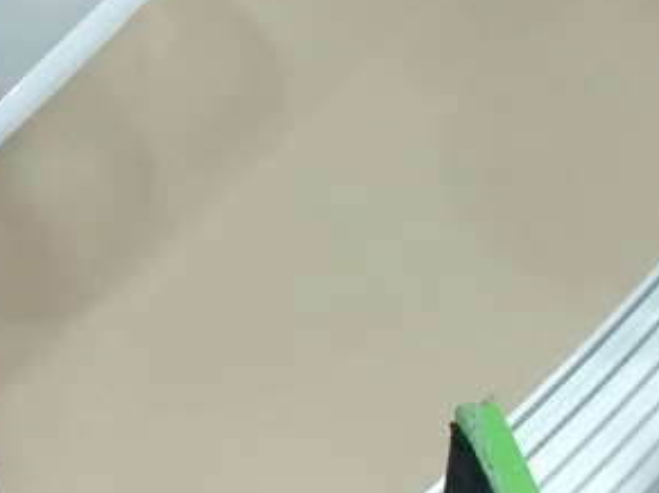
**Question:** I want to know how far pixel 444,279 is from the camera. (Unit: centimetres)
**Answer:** around 51.5 centimeters

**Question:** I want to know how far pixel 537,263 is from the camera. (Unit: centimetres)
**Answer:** around 52.8 centimeters

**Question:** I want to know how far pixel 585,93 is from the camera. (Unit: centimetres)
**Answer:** around 53.8 centimeters

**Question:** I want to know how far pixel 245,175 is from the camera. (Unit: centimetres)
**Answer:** around 49.0 centimeters

